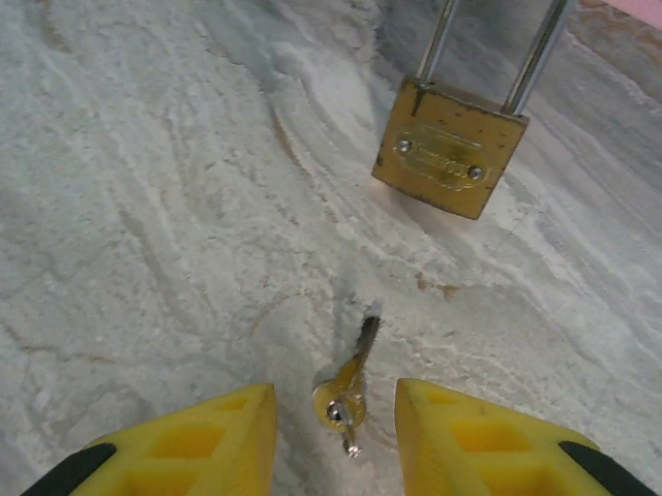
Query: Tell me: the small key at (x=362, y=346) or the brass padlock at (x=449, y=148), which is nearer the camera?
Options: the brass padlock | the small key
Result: the brass padlock
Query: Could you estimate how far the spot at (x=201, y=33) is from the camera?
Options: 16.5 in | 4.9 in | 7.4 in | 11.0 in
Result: 4.9 in
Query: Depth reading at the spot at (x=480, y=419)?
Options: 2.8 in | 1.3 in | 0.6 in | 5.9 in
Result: 2.8 in
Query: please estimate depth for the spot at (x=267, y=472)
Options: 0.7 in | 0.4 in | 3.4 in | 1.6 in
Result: 3.4 in
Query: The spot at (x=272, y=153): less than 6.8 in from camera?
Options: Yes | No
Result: Yes
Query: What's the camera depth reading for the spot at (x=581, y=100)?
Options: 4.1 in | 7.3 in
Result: 4.1 in
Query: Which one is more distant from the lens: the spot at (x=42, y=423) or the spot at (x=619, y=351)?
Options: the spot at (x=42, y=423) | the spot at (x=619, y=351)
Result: the spot at (x=42, y=423)
